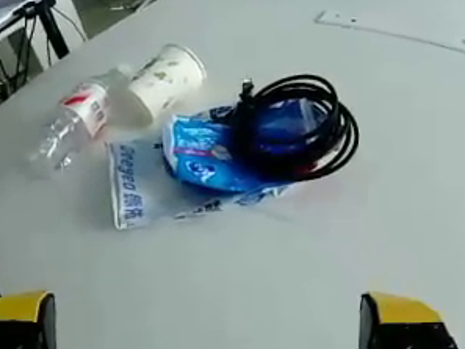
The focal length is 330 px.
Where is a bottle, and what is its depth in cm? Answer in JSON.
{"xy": [80, 119], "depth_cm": 34.5}
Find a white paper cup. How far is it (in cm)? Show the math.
Pixel: (174, 74)
Endpoints: (146, 64), (180, 99)
Apparent size = √((180 − 146)² + (99 − 64)²) = 49 px
True size ≈ 5.4 cm
Distance from the camera = focal length × true size / apparent size = 330 × 5.4 / 49 = 36.4 cm
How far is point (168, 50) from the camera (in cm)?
36.5
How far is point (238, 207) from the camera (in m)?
0.26
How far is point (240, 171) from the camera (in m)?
0.26
